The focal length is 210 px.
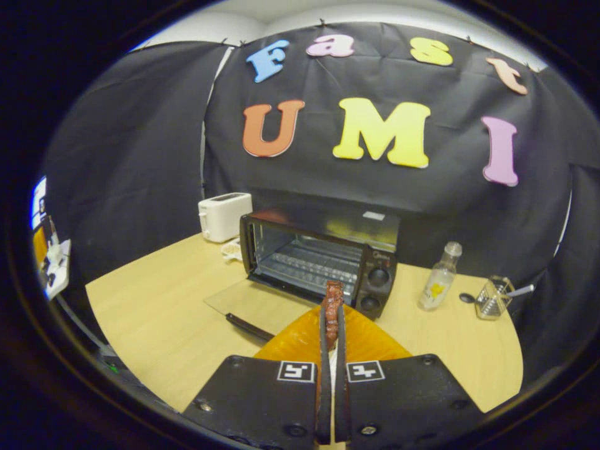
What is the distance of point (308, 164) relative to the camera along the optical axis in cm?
77.9

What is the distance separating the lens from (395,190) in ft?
2.159

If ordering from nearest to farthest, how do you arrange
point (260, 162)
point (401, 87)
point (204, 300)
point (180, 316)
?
point (180, 316) < point (204, 300) < point (401, 87) < point (260, 162)

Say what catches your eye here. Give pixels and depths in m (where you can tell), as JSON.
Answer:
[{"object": "food", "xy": [333, 306]}, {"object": "bottle", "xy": [439, 278], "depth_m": 0.356}, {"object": "toaster", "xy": [224, 215], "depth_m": 0.718}, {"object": "table", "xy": [152, 312]}, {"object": "oven", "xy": [317, 262], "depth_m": 0.557}]

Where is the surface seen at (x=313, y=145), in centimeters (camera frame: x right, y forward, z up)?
(4.5, 74.9, 36.1)

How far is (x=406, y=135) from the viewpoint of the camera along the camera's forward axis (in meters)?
0.584

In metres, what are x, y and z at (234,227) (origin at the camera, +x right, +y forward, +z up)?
(-0.266, 0.776, -0.009)

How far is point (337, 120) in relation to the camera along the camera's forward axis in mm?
680

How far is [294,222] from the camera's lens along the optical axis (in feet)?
1.429

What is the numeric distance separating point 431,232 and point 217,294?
2.477 ft

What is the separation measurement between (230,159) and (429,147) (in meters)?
0.868

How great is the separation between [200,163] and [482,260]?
143.8 cm

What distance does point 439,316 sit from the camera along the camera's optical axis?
362 millimetres

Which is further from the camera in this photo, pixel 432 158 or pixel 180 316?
pixel 432 158

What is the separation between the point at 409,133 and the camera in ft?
1.890

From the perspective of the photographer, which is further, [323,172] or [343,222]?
[323,172]

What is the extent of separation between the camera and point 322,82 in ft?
2.143
